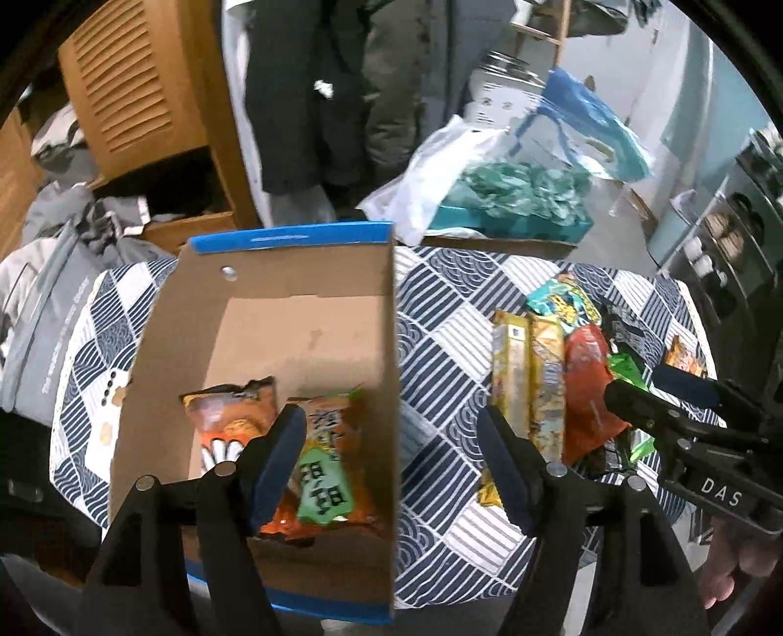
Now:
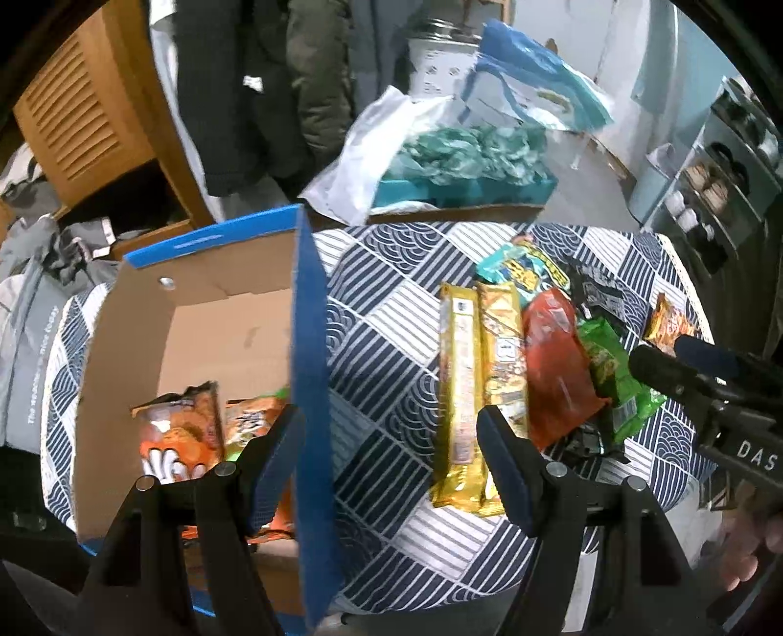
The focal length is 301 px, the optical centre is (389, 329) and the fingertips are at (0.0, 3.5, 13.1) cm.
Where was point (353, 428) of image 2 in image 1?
[416, 432]
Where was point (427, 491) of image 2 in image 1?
[475, 493]
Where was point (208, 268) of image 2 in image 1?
[278, 265]
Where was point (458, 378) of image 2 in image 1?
[510, 395]
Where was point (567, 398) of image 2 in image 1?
[597, 419]
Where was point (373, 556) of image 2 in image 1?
[425, 551]
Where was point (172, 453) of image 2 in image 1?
[237, 445]
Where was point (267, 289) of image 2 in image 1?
[336, 294]
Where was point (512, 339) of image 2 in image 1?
[556, 364]
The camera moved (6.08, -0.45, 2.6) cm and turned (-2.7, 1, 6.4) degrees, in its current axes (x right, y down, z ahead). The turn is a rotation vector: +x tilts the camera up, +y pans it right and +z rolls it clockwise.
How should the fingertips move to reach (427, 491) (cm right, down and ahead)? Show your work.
Same point in image 1: (475, 493)
Lens distortion: too large to triangulate
Depth by eye: about 22.7 cm
Right of the camera: about 3.3 cm
Down from the camera: about 13.7 cm
Offset = (right, down, depth) - fingertips = (3.3, 13.7, 22.7) - (0.0, 3.5, 13.1) = (3.3, 10.2, 9.6) cm
Between the fingers? no
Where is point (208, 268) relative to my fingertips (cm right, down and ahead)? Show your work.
Same point in image 1: (278, 265)
Lens distortion: too large to triangulate
Depth by eye: about 26.9 cm
Right of the camera: about -19.0 cm
Down from the camera: about -6.5 cm
Offset = (right, down, depth) - fingertips = (-19.0, -6.5, 26.9) - (0.0, 3.5, 13.1) = (-19.0, -10.0, 13.8) cm
Between the fingers? no
